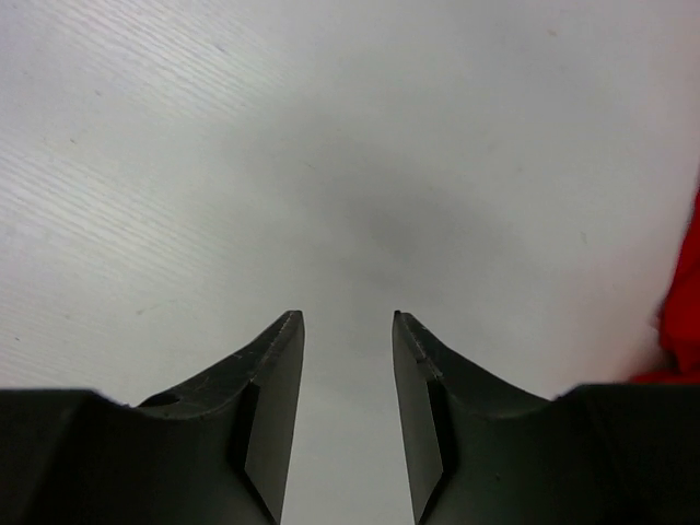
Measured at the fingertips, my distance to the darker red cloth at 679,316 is 0.256 meters.
